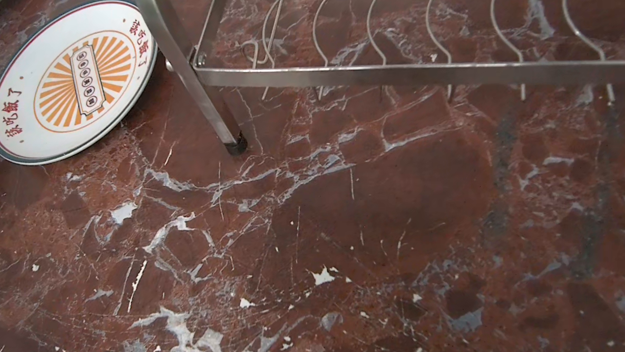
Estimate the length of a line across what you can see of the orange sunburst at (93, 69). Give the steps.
Actual size: about 11.2 cm
Edge pixels: (47, 129), (122, 33)
Size in the image = sqrt((122 - 47)^2 + (129 - 33)^2) = 122 px
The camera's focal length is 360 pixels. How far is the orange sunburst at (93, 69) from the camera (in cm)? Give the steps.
Depth = focal length * actual size / size in the image = 360 * 11.2 / 122 = 33.0 cm
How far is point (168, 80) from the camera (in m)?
0.318
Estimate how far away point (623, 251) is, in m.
0.180
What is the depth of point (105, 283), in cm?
25.1
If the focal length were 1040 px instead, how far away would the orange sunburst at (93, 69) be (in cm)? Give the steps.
Depth = focal length * actual size / size in the image = 1040 * 11.2 / 122 = 95.5 cm
